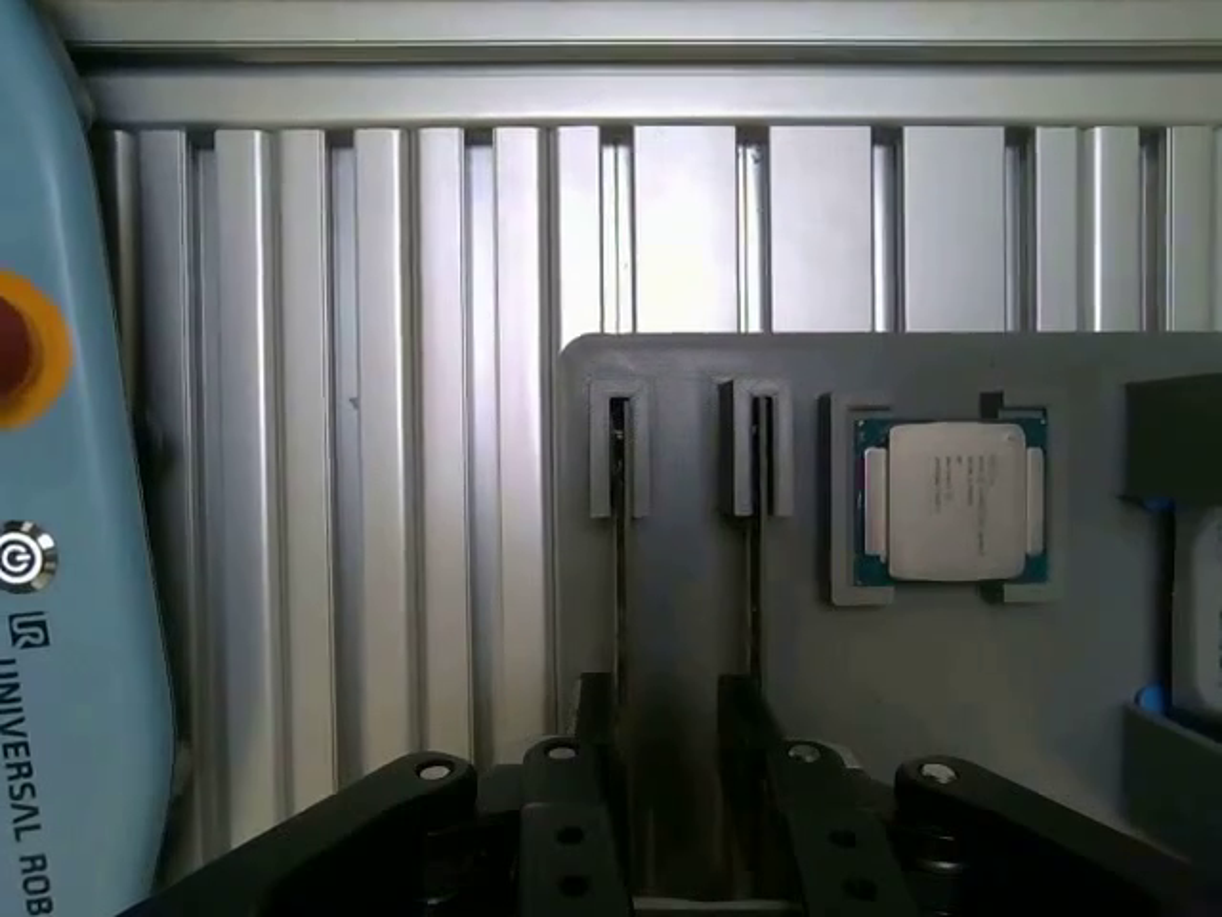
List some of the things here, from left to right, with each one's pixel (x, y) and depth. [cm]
black plastic part: [629, 400], 19.2 cm
black plastic part: [739, 400], 19.2 cm
gray plastic tray: [1033, 694], 21.4 cm
black plastic part: [1173, 425], 19.6 cm
black plastic part: [1173, 770], 19.8 cm

